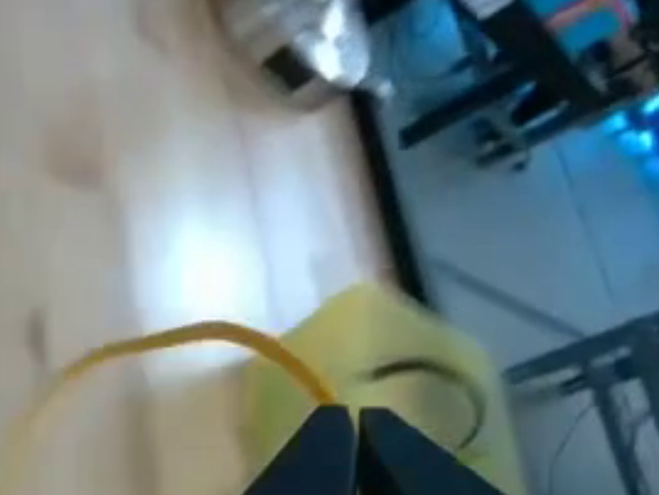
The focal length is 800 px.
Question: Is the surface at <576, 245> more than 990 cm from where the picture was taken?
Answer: No.

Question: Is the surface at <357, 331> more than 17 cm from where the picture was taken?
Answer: Yes.

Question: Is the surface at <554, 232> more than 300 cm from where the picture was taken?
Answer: Yes.

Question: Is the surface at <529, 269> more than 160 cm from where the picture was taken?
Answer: Yes.

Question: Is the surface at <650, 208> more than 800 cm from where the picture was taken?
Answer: No.

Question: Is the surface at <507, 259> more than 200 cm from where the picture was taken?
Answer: Yes.

